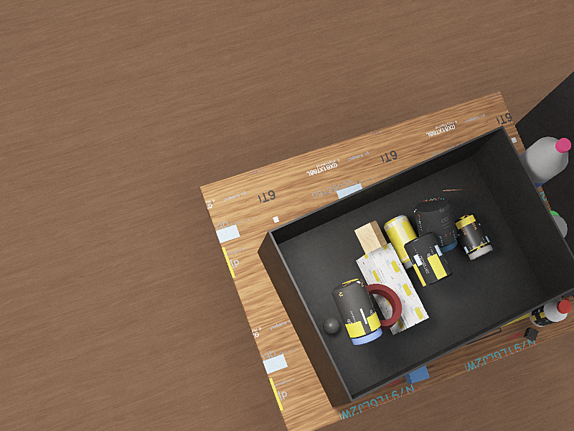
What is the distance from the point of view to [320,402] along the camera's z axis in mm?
2164

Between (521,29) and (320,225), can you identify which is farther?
(521,29)

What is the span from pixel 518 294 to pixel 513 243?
12.6 centimetres

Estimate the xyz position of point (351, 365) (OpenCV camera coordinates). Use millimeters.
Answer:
(151, 349, 2192)

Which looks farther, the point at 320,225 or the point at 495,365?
the point at 495,365

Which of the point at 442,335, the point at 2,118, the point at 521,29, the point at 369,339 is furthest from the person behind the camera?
the point at 521,29

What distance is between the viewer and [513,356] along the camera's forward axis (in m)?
3.23

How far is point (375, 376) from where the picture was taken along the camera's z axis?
219.4 centimetres

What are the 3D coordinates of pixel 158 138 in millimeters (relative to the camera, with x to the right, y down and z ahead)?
(-441, -266, 3247)

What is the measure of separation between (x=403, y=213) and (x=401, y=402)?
1.05 m

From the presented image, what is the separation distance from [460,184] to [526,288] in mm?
299

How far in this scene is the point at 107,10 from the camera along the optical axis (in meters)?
3.33

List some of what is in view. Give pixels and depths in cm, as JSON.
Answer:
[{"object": "jar", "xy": [357, 312], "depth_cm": 201.1}]

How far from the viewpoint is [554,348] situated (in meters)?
3.26

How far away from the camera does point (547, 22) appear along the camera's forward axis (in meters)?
3.56

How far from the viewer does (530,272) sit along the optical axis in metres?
2.31

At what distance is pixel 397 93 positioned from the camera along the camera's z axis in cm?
340.9

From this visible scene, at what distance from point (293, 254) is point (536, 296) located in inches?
23.77
